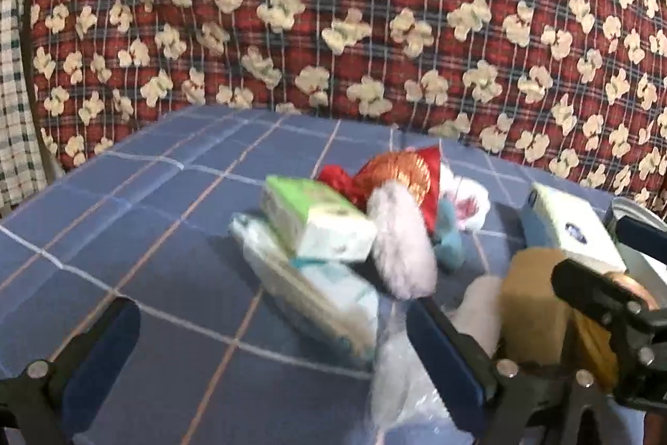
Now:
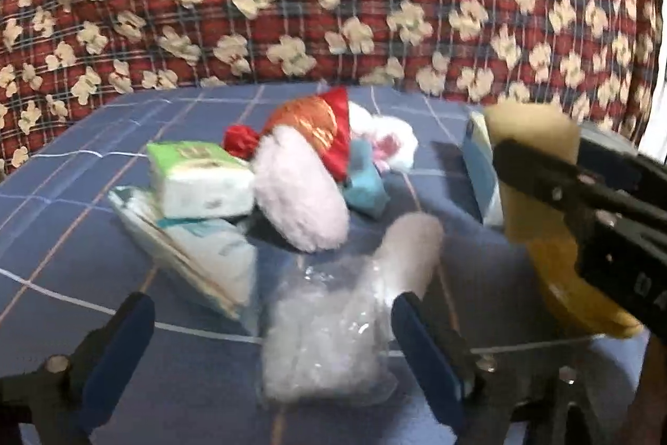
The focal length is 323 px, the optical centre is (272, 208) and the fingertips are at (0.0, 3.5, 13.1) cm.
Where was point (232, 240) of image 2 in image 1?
[363, 287]
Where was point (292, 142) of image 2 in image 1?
[407, 202]
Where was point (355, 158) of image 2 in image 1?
[442, 217]
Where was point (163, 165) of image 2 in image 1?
[297, 206]
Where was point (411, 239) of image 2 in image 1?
[490, 300]
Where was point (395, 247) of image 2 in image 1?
[478, 306]
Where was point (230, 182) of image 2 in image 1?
[356, 231]
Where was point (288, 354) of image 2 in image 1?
[397, 390]
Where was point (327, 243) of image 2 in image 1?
[420, 294]
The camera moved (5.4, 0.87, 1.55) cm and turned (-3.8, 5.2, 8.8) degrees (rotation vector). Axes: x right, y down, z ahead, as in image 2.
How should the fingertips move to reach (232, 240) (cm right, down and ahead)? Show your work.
Match in image 1: (363, 287)
Lens distortion: small
Corrected for the turn = (363, 287) rotated by (3.8, -5.2, -8.8) degrees = (340, 251)
Disparity in x = 340 - 232 = 108 px
Pixels from centre = 340 - 272 = 68 px
Depth = (focal length · move right - pixels from centre · move ahead) / disparity = (323 · 5.4 - 68 · 1.55) / 108 = (1744.2 - 105.4) / 108 = 1638.8 / 108 = 15.2 cm
Right of the camera = (x - centre x) · depth / focal length = (232 - 272) · 15.2 / 323 = -1.9 cm
Down from the camera = (y - centre y) · depth / focal length = (240 - 208) · 15.2 / 323 = 1.5 cm
From the fingertips = (right, down, depth) - fingertips = (-1.9, 1.5, 15.2) - (0.0, 3.5, 13.1) = (-1.9, -2.0, 2.1) cm
Would the fingertips close on that exact spot? no
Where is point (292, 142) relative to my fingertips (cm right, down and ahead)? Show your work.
Match in image 1: (407, 202)
Lens distortion: too large to triangulate
Estimated depth ≈ 18.9 cm
Right of the camera = (x - centre x) · depth / focal length = (292 - 272) · 18.9 / 323 = 1.2 cm
Down from the camera = (y - centre y) · depth / focal length = (142 - 208) · 18.9 / 323 = -3.9 cm
From the fingertips = (right, down, depth) - fingertips = (1.2, -3.9, 18.9) - (0.0, 3.5, 13.1) = (1.2, -7.4, 5.8) cm
Would the fingertips close on that exact spot? no
